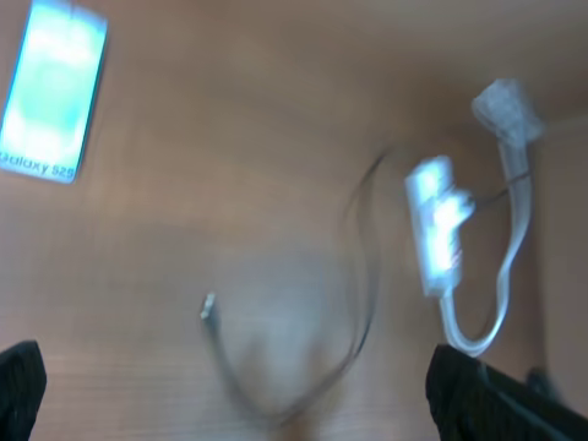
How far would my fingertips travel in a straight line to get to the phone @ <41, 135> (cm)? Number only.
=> 35.2
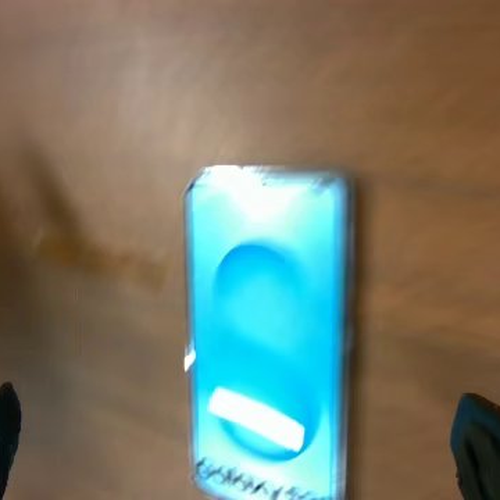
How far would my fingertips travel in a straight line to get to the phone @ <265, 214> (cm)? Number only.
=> 9.2
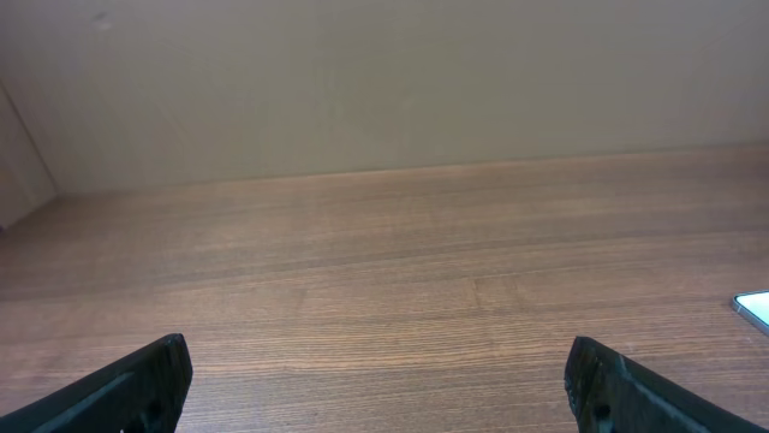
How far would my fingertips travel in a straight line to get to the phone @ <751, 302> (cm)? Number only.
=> 36.9
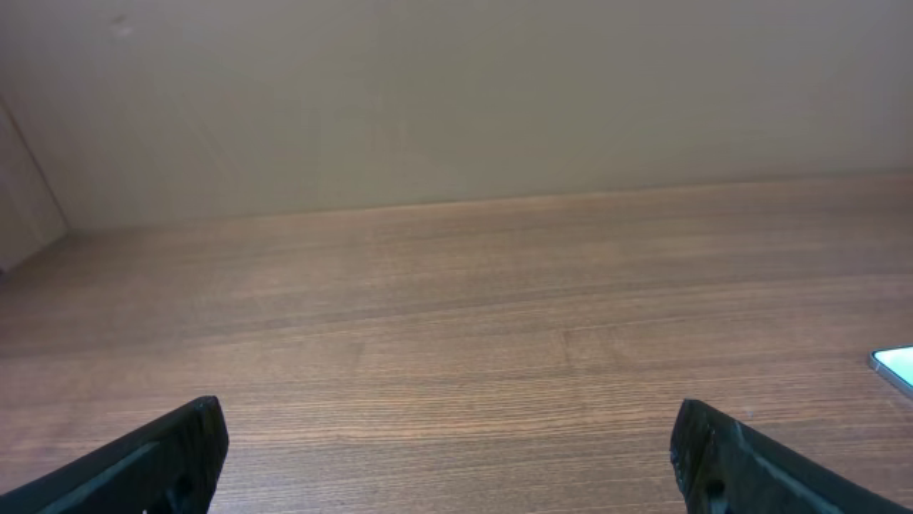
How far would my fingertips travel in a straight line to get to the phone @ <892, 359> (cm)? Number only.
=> 36.9
